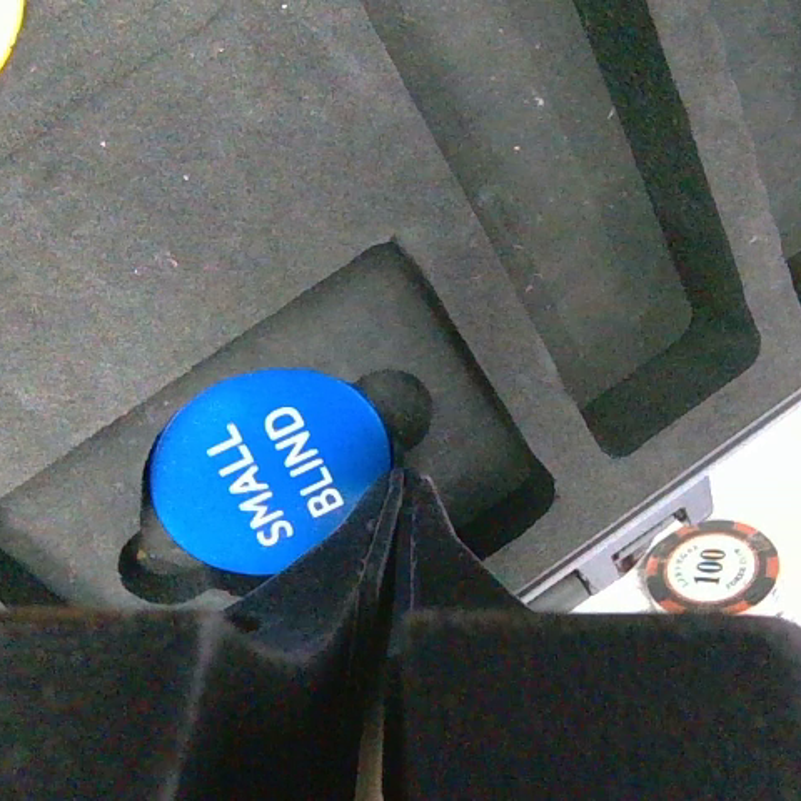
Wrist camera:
Straight-line range from the fingertips to the blue disc at (269, 473): 0.03 m.
